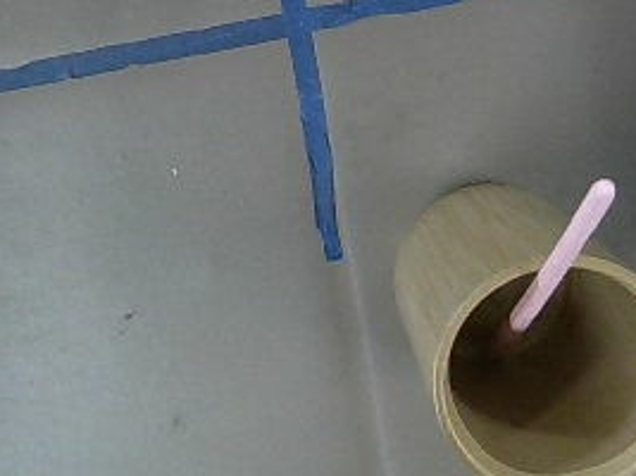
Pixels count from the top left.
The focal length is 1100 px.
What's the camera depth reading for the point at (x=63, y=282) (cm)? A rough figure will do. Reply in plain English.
Estimated at 47 cm.
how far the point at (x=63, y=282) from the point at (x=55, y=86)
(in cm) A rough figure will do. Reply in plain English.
Estimated: 8 cm.
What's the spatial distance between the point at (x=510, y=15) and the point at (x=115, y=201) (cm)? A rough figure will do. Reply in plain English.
Roughly 18 cm.
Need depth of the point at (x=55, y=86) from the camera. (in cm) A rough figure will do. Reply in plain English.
It's about 45 cm away.
